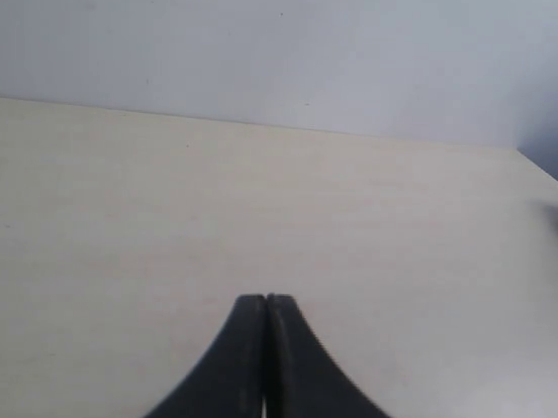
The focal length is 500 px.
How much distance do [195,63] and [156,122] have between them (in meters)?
0.09

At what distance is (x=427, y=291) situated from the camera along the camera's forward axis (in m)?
0.55

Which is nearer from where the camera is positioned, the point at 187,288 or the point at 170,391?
the point at 170,391

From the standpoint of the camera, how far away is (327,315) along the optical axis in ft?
1.52

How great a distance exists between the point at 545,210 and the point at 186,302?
2.186ft

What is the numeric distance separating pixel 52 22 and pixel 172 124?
0.18m

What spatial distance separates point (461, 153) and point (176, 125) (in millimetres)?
540

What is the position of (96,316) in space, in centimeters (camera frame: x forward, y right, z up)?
(37.7, -13.8, -8.2)

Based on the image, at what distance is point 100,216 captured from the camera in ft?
1.53

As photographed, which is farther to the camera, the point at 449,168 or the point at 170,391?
the point at 449,168

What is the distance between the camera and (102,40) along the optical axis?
575 millimetres

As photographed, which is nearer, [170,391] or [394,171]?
[170,391]

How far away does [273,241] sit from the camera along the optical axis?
525 mm

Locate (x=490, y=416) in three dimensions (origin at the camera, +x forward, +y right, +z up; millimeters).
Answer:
(435, 179, -176)

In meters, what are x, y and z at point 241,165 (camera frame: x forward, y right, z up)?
(0.629, -0.048, 0.056)

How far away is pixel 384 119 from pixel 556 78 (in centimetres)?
36.3

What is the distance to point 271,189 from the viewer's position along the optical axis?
0.61 m

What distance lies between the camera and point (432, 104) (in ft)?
2.82

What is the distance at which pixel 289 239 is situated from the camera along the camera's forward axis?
0.54m

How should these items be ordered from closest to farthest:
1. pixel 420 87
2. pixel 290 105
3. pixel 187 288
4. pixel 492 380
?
pixel 187 288 < pixel 492 380 < pixel 290 105 < pixel 420 87

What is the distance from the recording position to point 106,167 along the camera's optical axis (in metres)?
0.53

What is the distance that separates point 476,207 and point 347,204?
0.24m

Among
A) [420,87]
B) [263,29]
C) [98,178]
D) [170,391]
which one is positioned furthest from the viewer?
[420,87]
